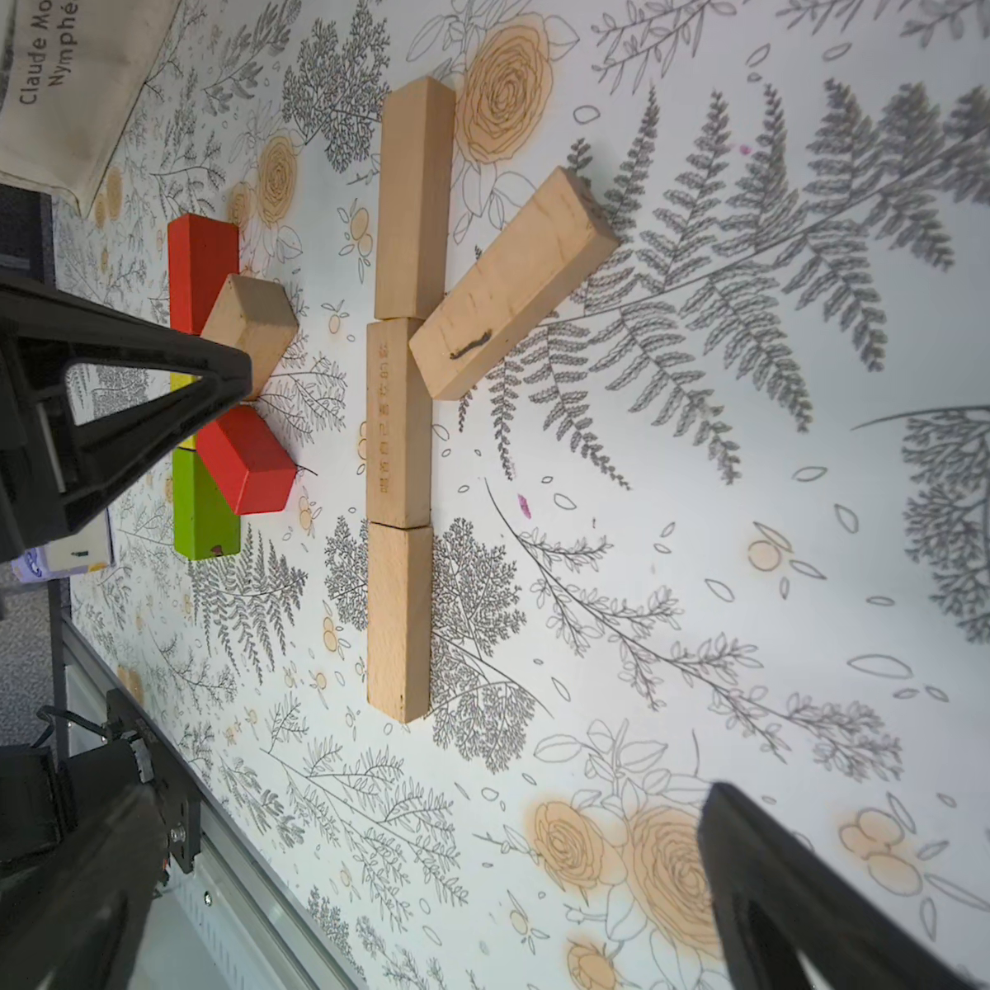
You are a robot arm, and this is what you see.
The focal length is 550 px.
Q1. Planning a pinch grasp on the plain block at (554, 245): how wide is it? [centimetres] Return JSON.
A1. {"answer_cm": 2.8}

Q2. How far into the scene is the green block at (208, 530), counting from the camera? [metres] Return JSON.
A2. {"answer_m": 0.330}

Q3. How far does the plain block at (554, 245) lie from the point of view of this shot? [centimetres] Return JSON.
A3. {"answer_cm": 15.9}

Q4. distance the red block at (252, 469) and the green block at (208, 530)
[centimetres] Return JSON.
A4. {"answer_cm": 7.4}

